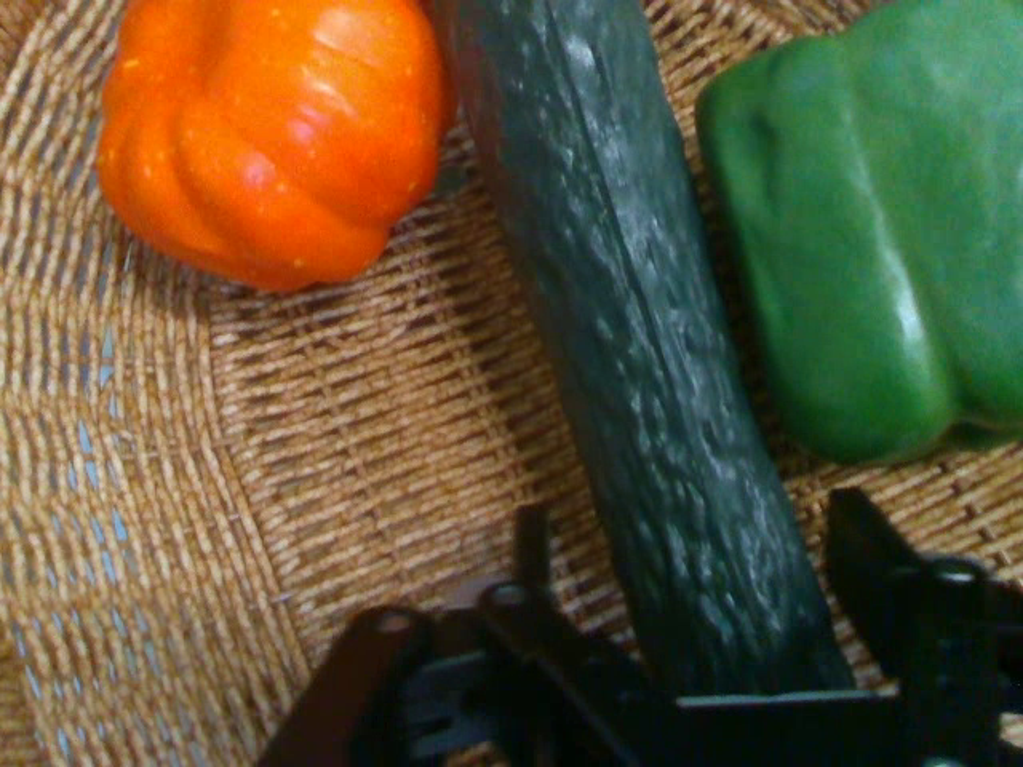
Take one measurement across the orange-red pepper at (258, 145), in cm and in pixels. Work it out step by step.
Real size ≈ 7.0 cm
Edge pixels: (99, 145), (438, 145)
Apparent size = 438 − 99 = 339 px
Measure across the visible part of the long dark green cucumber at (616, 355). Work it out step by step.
Real size ≈ 3.2 cm
Edge pixels: (558, 374), (724, 321)
Apparent size = √((724 − 558)² + (374 − 321)²) = 174 px
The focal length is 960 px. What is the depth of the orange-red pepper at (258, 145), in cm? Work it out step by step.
Distance = focal length × real size / apparent size = 960 × 7.0 / 339 = 19.8 cm
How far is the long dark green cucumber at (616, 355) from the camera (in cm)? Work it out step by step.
Distance = focal length × real size / apparent size = 960 × 3.2 / 174 = 17.7 cm
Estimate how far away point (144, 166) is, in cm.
19.2
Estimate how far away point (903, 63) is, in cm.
16.5
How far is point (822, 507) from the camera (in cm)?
21.0
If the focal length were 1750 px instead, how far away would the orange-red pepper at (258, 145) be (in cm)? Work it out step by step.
Distance = focal length × real size / apparent size = 1750 × 7.0 / 339 = 36.1 cm
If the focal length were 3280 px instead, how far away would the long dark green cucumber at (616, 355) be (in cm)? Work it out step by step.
Distance = focal length × real size / apparent size = 3280 × 3.2 / 174 = 60.3 cm
